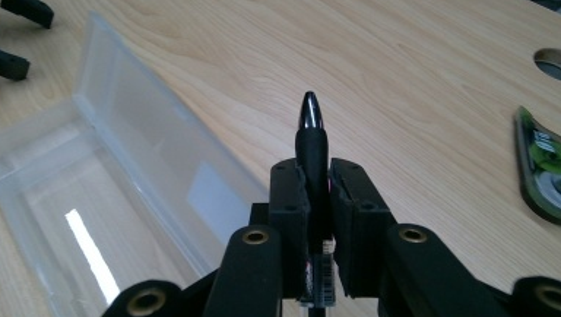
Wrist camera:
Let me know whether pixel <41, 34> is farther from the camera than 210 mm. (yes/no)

Yes.

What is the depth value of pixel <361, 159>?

About 245 mm.

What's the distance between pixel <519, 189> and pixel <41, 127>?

About 377 mm.

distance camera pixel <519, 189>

About 231 mm.

